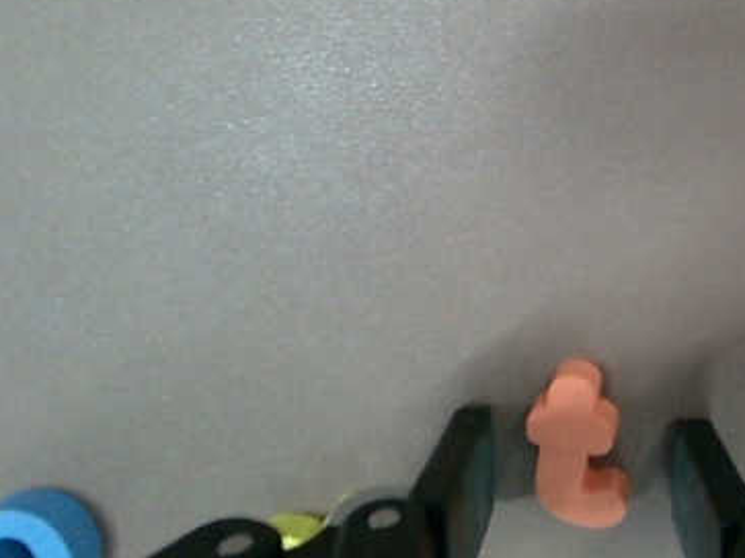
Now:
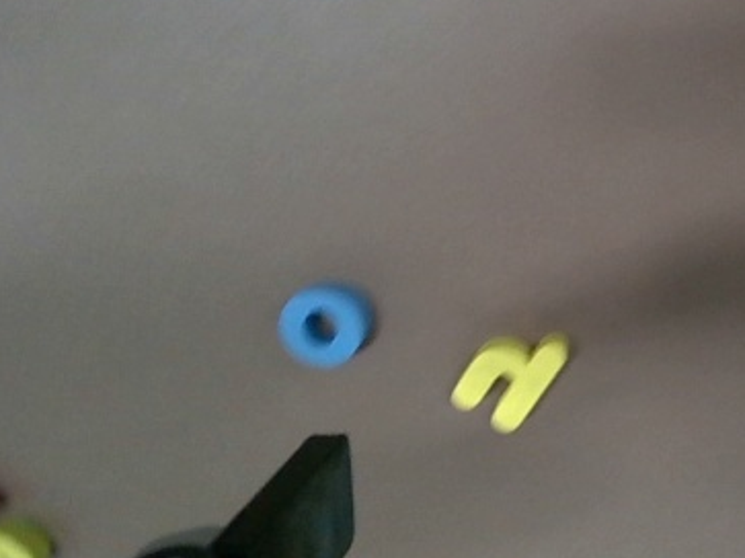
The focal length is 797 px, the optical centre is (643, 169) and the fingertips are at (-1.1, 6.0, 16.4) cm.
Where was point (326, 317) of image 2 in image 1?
[23, 546]
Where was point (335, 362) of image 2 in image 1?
out of view
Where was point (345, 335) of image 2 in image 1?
out of view
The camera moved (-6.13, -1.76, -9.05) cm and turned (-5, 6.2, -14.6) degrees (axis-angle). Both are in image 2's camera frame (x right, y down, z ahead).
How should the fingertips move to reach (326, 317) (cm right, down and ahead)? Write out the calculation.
In image 1: (23, 546)
Lens distortion: small
Corrected for the turn = (23, 546) rotated by (5, -6.2, 14.6) degrees = (-181, 309)
Disparity in x = -181 - 326 = -507 px
Pixels from centre = -181 - 643 = -824 px
Depth = (focal length · move right - pixels from centre · move ahead) / disparity = (797 · (-6.13) - (-824) · (-9.05)) / (-507) = (-4885.61 - 7457.2) / (-507) = -12342.81 / (-507) = 24.3 cm
Right of the camera = (x - centre x) · depth / focal length = (326 - 643) · 24.3 / 797 = -9.7 cm
Down from the camera = (y - centre y) · depth / focal length = (317 - 169) · 24.3 / 797 = 4.5 cm
Offset = (right, down, depth) - fingertips = (-9.7, 4.5, 24.3) - (-1.1, 6.0, 16.4) = (-8.6, -1.5, 7.9) cm
Is that point where the fingertips would close? no
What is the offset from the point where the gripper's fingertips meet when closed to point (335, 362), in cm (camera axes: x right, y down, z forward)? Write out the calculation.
In image 1: out of view, so can't triangulate
Estimated depth ≈ 24.2 cm
Right of the camera = (x - centre x) · depth / focal length = (335 - 643) · 24.2 / 797 = -9.4 cm
Down from the camera = (y - centre y) · depth / focal length = (362 - 169) · 24.2 / 797 = 5.9 cm
Offset = (right, down, depth) - fingertips = (-9.4, 5.9, 24.2) - (-1.1, 6.0, 16.4) = (-8.3, -0.1, 7.8) cm
Is that point where the fingertips would close? no
